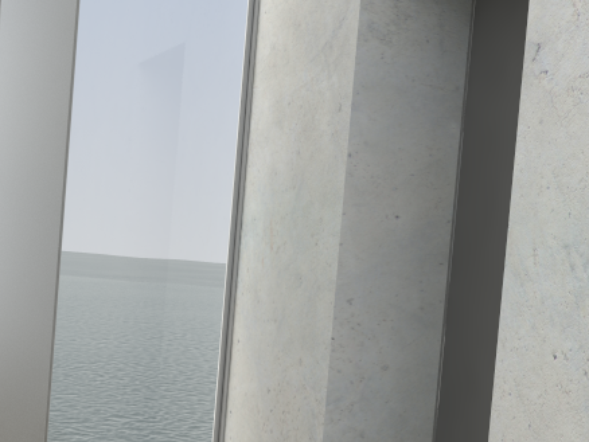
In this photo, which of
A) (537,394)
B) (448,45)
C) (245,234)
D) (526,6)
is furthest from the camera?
(245,234)

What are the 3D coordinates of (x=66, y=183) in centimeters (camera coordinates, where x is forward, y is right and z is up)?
(407, -78, 13)

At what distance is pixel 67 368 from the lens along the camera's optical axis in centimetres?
408

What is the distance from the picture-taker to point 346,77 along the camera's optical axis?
11.4 ft

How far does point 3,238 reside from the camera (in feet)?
12.8

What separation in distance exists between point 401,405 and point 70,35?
1.63m

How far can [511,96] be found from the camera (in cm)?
331

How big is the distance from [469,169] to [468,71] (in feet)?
0.96

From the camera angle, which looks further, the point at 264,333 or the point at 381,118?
the point at 264,333

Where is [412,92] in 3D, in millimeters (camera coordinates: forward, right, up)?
(3502, 336, 370)

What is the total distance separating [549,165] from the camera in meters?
2.47

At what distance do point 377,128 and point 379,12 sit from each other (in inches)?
12.9

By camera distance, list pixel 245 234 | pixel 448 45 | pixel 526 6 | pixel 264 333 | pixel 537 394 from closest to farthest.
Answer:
1. pixel 537 394
2. pixel 526 6
3. pixel 448 45
4. pixel 264 333
5. pixel 245 234

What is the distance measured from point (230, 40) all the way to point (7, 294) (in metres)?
1.20

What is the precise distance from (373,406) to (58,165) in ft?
4.38

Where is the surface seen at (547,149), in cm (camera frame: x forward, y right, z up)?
(247, 51, 14)

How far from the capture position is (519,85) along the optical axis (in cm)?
328

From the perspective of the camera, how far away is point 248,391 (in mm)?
4053

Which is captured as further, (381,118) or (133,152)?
(133,152)

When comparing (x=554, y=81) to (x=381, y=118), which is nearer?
(x=554, y=81)

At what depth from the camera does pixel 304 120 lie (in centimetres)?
377

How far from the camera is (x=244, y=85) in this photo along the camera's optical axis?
14.1 ft

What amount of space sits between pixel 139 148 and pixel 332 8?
36.5 inches
